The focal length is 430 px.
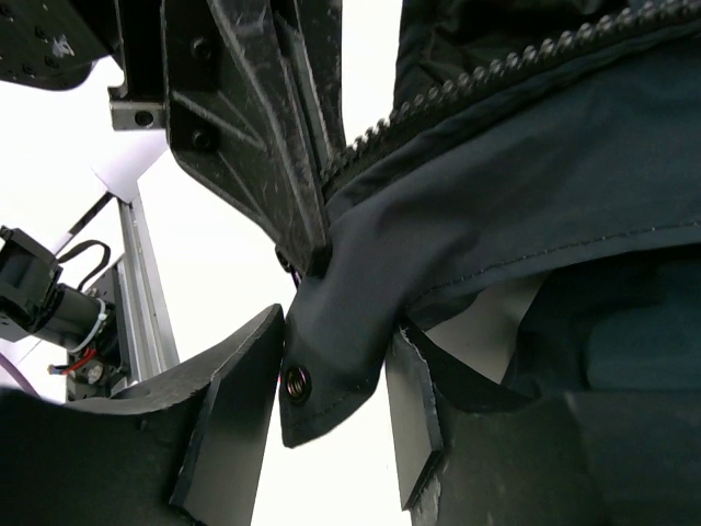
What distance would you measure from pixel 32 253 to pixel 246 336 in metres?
0.427

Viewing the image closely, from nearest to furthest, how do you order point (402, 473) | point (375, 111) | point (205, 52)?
point (402, 473) < point (205, 52) < point (375, 111)

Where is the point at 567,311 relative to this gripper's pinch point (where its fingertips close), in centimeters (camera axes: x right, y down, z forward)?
(10.1, 0.2, 3.7)

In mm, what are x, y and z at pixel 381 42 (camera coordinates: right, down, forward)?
(36, -262, 491)

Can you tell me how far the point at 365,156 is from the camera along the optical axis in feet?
0.389

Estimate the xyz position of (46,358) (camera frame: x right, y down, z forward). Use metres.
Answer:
(-0.387, 0.113, 0.539)

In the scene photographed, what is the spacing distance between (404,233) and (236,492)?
76 mm

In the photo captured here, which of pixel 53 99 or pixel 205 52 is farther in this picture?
pixel 53 99

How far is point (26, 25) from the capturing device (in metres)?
0.188

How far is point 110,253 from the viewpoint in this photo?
0.601 m

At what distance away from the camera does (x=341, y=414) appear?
0.410ft

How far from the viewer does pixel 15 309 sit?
0.409 m

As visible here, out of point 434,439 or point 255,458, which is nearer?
point 434,439

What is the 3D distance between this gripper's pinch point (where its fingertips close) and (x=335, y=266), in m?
0.035

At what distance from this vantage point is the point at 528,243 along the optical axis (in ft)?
0.399

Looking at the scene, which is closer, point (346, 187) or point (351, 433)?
point (346, 187)

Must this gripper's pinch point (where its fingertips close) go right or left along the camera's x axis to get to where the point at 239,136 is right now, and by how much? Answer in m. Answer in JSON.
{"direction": "left", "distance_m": 0.028}

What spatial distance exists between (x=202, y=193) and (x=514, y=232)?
19.43 inches

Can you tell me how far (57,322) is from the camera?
447mm

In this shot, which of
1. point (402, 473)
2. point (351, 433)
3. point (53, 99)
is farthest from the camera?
point (53, 99)

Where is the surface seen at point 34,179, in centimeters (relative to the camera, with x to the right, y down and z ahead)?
(-49.5, -14.2, 66.4)

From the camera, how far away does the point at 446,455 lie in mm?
68

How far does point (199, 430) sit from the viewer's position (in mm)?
67

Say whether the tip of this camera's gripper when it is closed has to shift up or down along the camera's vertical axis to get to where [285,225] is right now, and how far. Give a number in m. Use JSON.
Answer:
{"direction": "up", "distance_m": 0.029}

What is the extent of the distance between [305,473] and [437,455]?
0.216 metres

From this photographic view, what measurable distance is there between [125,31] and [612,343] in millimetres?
210

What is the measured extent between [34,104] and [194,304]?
0.451m
